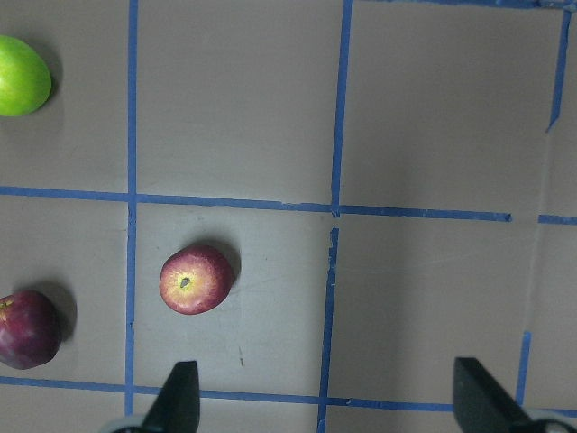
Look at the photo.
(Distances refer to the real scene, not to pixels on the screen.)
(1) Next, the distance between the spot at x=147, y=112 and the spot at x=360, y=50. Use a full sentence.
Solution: A string stretched from the spot at x=147, y=112 to the spot at x=360, y=50 would measure 251 millimetres.
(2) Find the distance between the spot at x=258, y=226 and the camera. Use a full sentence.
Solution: From the look of it, the spot at x=258, y=226 is 493 millimetres from the camera.
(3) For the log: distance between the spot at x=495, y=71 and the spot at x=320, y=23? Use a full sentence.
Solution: The direct distance between the spot at x=495, y=71 and the spot at x=320, y=23 works out to 203 millimetres.
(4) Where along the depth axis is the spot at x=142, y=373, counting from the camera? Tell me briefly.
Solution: The spot at x=142, y=373 is at a depth of 517 millimetres.
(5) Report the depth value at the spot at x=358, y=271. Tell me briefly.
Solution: The spot at x=358, y=271 sits 497 millimetres from the camera.
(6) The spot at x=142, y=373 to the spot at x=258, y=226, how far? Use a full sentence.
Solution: As the crow flies, the spot at x=142, y=373 to the spot at x=258, y=226 is 234 millimetres.
